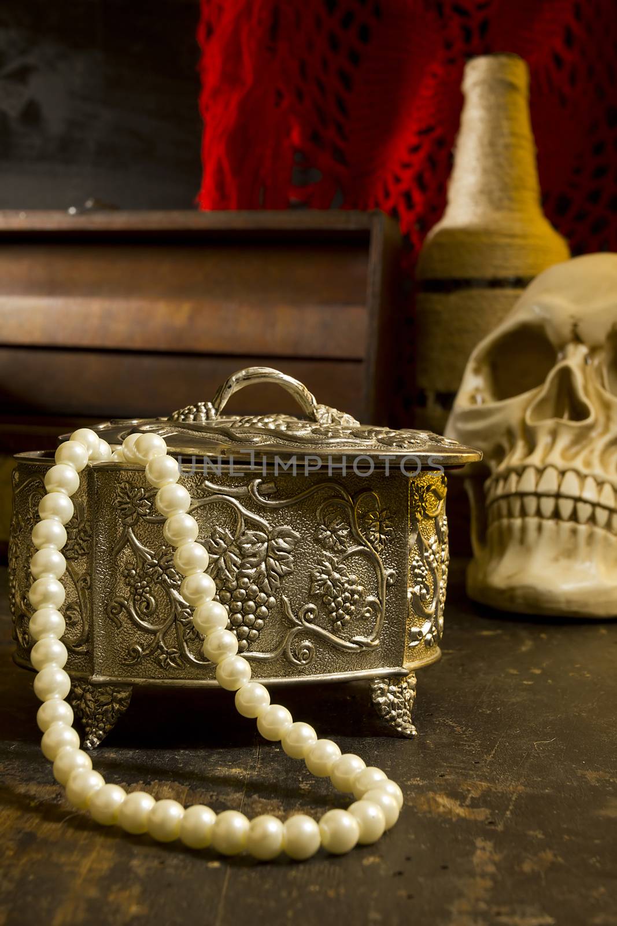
A gripper closing on the twine-wrapped bottle seen at (479, 232) needs an opening of about 7.1 centimetres.
For the jewelry box lid seen at (288, 430) versus the twine-wrapped bottle seen at (479, 232), closer to the camera is the jewelry box lid.
In real life, the ornate metal jewelry box seen at (268, 546) is about 12.3 centimetres long.
